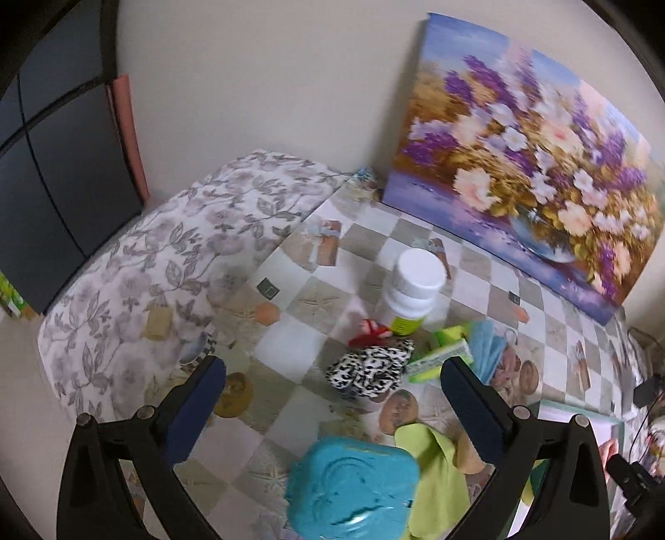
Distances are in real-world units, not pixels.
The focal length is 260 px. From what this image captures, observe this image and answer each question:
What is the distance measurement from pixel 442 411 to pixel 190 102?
103.6 centimetres

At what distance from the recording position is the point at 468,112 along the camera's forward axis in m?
0.30

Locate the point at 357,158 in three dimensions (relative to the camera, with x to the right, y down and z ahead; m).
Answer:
(0.057, -0.280, 0.510)

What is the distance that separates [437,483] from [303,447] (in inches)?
5.44

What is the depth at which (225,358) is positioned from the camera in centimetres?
25.5

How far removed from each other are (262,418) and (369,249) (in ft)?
0.91

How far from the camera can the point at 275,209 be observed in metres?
0.43

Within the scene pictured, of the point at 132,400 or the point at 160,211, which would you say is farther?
the point at 160,211

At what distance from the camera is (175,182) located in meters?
0.91

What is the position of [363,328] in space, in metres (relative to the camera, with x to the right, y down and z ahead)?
(0.034, 0.047, 0.275)

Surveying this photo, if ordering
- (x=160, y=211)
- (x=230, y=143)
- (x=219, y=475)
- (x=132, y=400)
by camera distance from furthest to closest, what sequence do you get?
(x=230, y=143) → (x=160, y=211) → (x=132, y=400) → (x=219, y=475)

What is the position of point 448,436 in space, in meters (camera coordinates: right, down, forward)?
(0.127, 0.165, 0.222)

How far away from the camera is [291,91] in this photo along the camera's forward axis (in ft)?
1.53

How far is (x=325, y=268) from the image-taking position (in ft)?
1.15

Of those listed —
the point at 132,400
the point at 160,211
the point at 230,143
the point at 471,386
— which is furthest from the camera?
the point at 230,143

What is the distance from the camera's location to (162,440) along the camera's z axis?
2.12 inches

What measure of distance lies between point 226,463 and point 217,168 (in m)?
0.84

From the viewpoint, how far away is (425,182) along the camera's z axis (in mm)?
400

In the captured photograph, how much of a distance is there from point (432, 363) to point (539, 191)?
354 millimetres

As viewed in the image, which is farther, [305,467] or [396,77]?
[396,77]

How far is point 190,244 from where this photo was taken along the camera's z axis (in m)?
0.37

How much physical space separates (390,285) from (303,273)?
0.14 meters

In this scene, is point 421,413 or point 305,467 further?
point 421,413
